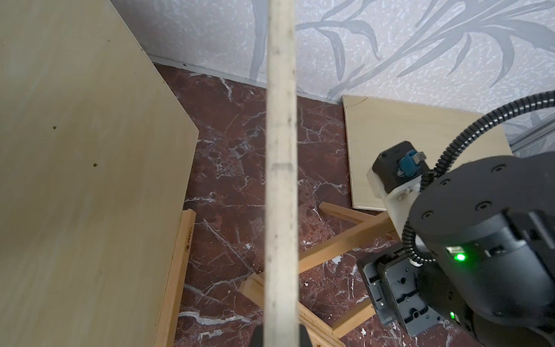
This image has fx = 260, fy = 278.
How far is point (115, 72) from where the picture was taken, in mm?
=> 294 mm.
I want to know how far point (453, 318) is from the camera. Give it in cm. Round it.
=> 18 cm.
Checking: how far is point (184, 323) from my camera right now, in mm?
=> 383 mm.
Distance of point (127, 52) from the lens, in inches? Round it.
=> 12 in.
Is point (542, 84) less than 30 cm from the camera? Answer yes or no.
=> No.
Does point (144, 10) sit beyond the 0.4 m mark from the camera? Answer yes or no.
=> Yes.
